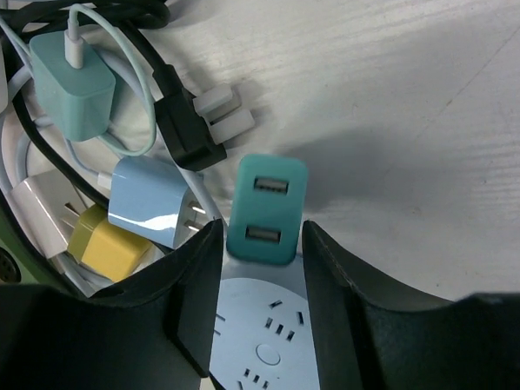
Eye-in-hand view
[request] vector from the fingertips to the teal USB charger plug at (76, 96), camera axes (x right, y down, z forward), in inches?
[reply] -3.8, -2.5, 1.0
